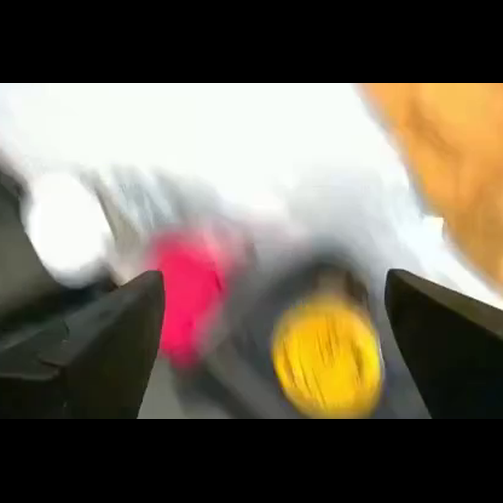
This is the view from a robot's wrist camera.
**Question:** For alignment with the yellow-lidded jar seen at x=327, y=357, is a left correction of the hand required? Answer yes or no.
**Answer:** no

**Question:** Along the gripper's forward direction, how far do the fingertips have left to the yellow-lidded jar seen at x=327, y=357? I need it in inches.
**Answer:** Around 2.1 inches to go.

